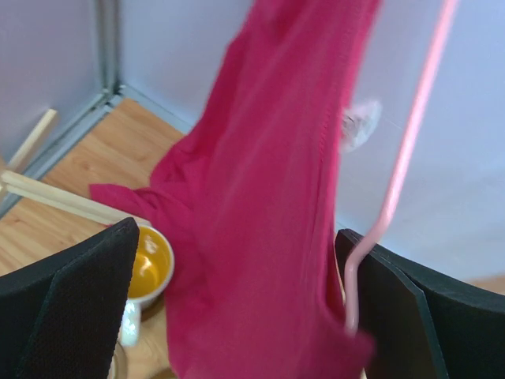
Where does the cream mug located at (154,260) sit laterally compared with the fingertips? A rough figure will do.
4 inches left.

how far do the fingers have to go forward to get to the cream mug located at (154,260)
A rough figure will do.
4 inches.

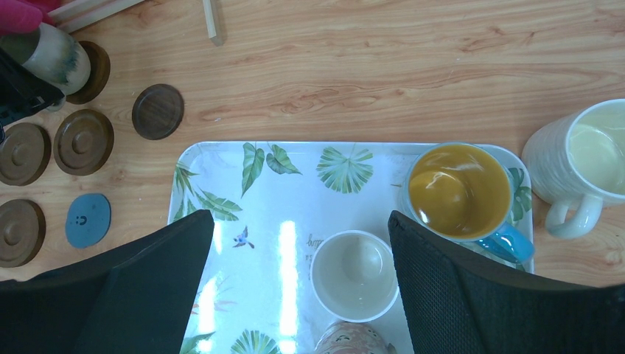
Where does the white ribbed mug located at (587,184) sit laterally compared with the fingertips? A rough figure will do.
10 inches right.

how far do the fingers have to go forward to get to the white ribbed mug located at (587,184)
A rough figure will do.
4 inches.

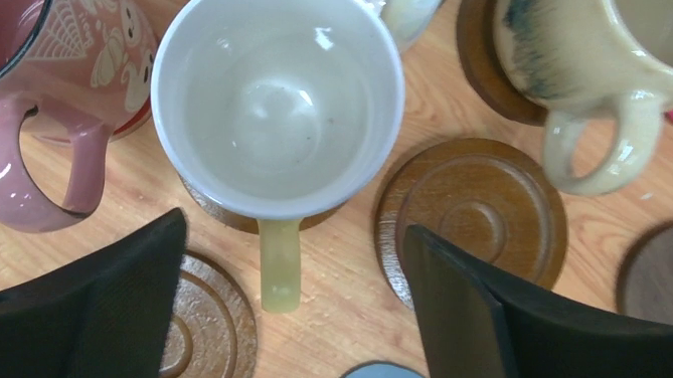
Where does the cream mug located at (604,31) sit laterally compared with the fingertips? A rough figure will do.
5 inches right.

